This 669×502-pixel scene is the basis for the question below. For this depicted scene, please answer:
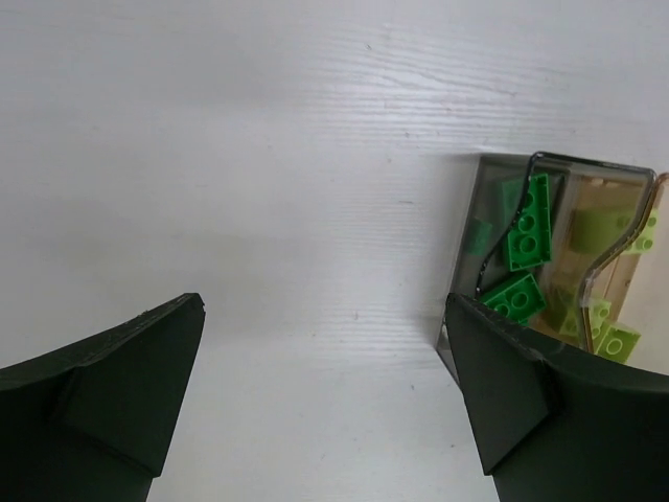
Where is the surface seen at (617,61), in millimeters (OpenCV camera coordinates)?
(184, -129, 267)

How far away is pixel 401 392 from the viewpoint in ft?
1.058

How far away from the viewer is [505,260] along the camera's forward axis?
28.7 cm

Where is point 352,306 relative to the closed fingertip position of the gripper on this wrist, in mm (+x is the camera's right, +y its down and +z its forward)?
(17, 20, 144)

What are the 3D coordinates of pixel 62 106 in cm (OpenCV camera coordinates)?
(-15.6, -8.6, 23.0)

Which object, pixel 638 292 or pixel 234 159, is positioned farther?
pixel 638 292

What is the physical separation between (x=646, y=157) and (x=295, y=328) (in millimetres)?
280

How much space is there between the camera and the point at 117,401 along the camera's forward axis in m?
0.094

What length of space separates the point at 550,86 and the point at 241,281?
0.792 feet

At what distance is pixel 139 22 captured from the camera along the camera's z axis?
223 millimetres

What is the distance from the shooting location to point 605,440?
0.062 m

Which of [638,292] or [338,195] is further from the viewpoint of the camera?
[638,292]

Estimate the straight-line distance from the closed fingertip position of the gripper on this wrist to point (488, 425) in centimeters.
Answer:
6.8

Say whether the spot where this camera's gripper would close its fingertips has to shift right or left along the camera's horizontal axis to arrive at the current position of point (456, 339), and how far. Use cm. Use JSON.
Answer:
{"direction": "right", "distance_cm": 4.6}

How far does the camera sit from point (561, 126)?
0.901ft

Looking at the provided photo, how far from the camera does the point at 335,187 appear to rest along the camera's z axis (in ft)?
0.873

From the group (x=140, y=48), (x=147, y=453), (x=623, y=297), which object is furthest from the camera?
(x=623, y=297)

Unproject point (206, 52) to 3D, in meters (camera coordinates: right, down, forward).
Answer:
(-0.075, -0.117, 0.232)

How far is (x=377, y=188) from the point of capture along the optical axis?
0.270 meters

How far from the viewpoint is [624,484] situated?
62mm

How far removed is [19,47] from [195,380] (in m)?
0.226

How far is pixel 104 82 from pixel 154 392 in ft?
0.647

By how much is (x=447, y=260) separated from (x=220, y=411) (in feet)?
0.662

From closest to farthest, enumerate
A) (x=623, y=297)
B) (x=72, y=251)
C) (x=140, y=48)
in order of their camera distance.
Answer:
(x=140, y=48) → (x=72, y=251) → (x=623, y=297)

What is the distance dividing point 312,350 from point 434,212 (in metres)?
0.132

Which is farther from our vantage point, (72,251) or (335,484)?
(335,484)

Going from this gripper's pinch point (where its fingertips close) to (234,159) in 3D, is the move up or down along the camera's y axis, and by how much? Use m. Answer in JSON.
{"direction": "up", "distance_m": 0.076}
